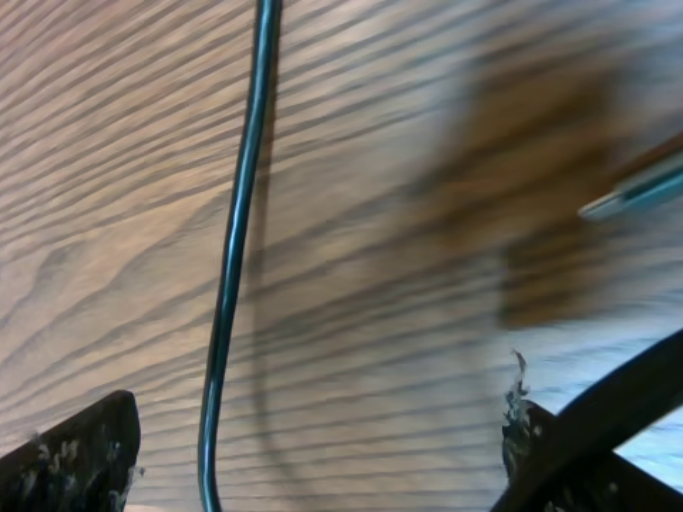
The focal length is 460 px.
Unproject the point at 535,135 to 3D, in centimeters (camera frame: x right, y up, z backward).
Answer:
(4.0, 2.5, -9.6)

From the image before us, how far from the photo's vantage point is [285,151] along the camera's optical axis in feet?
0.386

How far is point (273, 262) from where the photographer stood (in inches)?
5.15

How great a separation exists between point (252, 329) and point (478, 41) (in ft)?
0.324

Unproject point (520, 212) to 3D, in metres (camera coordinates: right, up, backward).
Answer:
(0.039, 0.009, -0.102)

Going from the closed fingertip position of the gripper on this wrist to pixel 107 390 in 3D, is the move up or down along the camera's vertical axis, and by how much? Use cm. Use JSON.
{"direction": "down", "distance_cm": 2.0}

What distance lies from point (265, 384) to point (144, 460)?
83 mm

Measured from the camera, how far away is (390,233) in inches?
4.53

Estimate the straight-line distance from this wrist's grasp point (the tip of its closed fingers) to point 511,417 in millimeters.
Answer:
39

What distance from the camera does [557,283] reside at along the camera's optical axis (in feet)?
0.343

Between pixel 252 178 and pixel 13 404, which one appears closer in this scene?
pixel 252 178

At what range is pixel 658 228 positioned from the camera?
0.094 meters

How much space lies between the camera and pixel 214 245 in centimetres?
13.7

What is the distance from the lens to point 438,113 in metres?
0.101

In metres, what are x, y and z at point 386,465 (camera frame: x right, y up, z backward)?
(0.014, -0.064, -0.142)

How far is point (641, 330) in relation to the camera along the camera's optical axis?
0.102 m

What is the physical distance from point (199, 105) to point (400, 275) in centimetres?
6.9

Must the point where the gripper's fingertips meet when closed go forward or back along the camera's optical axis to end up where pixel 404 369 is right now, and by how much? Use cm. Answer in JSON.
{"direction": "forward", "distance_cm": 3.2}

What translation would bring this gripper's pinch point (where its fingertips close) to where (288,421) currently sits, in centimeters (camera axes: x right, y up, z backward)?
(-1.4, -2.0, -5.6)

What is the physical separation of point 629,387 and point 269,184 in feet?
0.324

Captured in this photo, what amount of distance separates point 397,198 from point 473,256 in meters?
0.022

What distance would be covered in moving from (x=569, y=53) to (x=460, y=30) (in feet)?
0.070

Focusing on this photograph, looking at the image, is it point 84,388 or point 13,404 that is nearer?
point 84,388

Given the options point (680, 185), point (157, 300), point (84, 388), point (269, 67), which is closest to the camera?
point (680, 185)

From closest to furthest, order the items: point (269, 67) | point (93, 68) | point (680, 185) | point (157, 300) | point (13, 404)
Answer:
point (680, 185) → point (269, 67) → point (93, 68) → point (157, 300) → point (13, 404)

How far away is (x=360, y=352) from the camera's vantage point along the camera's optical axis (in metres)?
0.130

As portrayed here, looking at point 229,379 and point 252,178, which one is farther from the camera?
point 229,379
